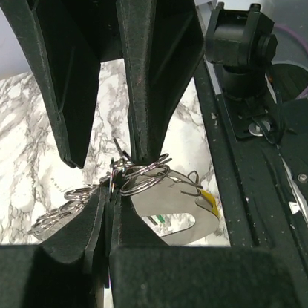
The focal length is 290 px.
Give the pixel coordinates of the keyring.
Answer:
(142, 177)

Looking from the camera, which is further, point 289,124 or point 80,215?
point 289,124

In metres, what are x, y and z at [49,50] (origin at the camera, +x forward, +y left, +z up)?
(0.137, 0.051, 0.050)

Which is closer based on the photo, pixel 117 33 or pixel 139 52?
pixel 139 52

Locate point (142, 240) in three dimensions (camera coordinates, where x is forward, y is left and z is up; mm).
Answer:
(82, 3, -25)

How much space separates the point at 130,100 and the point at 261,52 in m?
0.32

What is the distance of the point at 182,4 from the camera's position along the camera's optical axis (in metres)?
0.14

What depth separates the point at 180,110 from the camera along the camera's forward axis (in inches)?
20.59

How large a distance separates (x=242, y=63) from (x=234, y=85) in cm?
7.0

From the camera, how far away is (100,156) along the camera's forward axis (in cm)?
50.6

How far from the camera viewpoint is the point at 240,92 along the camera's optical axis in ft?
1.56

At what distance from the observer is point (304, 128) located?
1.436 feet

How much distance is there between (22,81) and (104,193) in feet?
2.30

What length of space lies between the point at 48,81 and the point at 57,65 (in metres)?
0.01

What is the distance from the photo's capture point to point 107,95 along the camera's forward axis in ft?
1.97

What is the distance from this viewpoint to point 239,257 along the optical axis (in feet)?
0.11

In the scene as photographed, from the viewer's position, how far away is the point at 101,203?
11.8 cm

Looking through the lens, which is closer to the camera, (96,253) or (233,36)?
(96,253)
